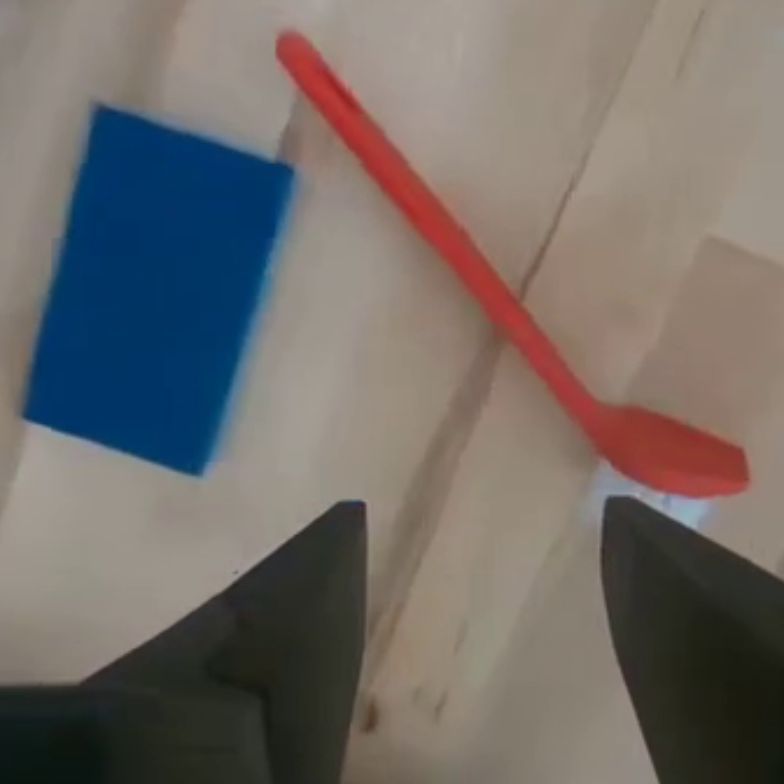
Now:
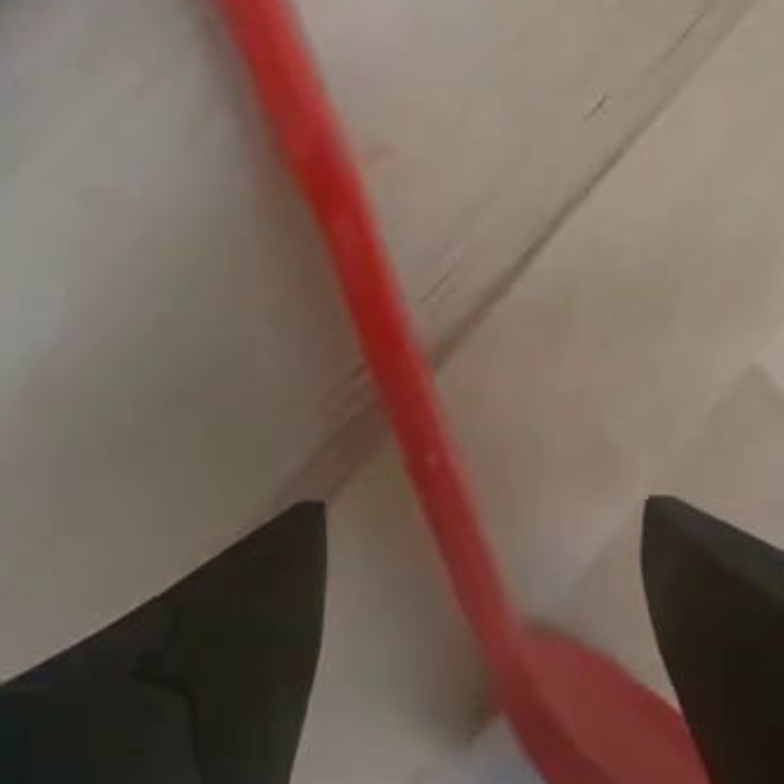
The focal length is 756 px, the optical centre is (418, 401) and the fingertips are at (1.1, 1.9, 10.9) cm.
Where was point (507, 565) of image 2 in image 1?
[588, 381]
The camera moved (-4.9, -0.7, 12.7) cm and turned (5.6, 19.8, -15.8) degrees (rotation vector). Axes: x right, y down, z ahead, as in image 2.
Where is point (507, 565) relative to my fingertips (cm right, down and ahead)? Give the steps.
Match in image 1: (588, 381)
Lens distortion: small
Corrected for the turn = (588, 381) rotated by (-5.6, -19.8, 15.8) degrees = (316, 465)
Disparity in x = 316 - 507 = -191 px
Pixels from centre = 316 - 418 = -102 px
Depth = (focal length * move right - pixels from centre * move ahead) / disparity = (756 * (-4.9) - (-102) * 12.7) / (-191) = (-3704.4 - (-1295.4)) / (-191) = -2409 / (-191) = 12.6 cm
Right of the camera = (x - centre x) * depth / focal length = (507 - 418) * 12.6 / 756 = 1.5 cm
Down from the camera = (y - centre y) * depth / focal length = (565 - 401) * 12.6 / 756 = 2.7 cm
From the fingertips = (right, down, depth) - fingertips = (1.5, 2.7, 12.6) - (1.1, 1.9, 10.9) = (0.4, 0.8, 1.7) cm
Between the fingers? maybe
